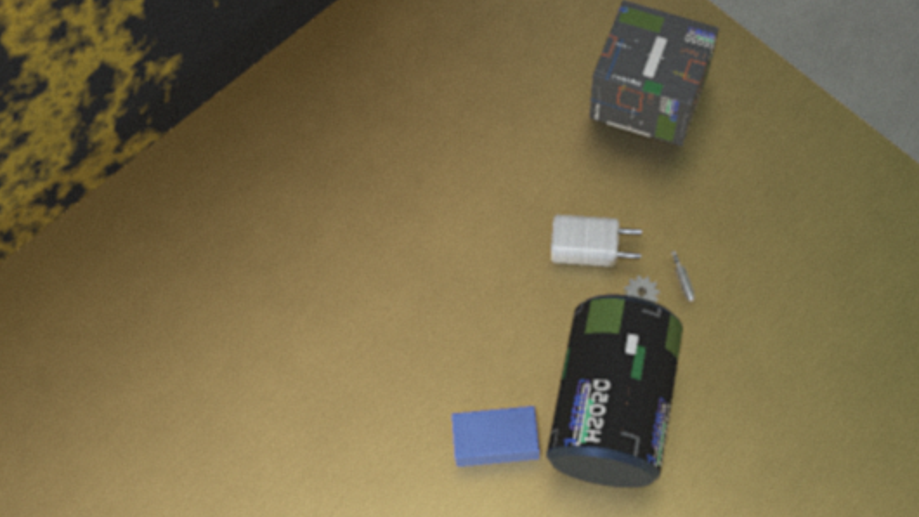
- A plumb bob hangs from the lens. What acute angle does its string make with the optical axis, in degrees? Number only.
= 26
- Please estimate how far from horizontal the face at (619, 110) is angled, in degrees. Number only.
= 90
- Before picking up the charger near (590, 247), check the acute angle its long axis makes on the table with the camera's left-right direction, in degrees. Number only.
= 6
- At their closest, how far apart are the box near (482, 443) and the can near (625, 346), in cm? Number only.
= 0.8
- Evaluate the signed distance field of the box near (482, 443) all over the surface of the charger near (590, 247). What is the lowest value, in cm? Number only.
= 11.4
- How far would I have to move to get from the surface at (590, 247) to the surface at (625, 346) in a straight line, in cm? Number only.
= 11.0
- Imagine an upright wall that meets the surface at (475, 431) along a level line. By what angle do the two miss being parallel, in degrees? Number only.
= 90
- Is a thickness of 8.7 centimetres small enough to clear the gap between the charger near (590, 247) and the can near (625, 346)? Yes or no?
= no
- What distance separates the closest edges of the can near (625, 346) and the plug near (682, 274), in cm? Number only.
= 3.7
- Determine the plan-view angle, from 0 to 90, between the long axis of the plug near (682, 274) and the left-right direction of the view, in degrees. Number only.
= 75
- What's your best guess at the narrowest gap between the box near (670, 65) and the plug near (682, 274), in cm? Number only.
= 9.0
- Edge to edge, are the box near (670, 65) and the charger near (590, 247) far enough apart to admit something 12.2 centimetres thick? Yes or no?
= no
